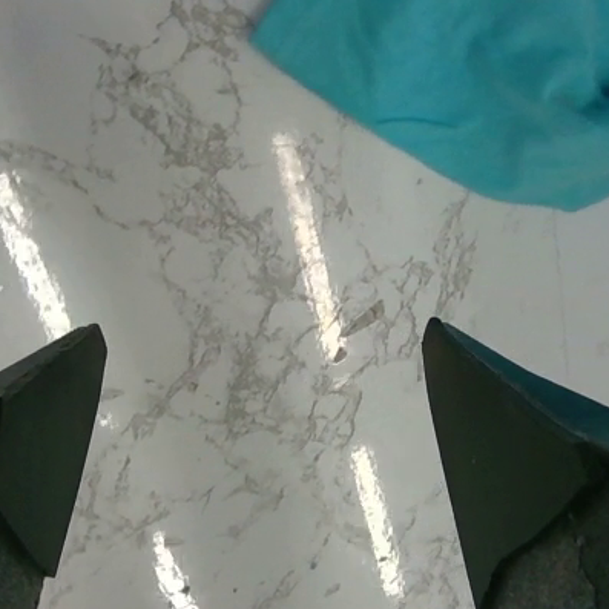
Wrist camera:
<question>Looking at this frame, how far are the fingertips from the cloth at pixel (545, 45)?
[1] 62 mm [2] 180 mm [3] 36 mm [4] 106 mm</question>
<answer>[2]</answer>
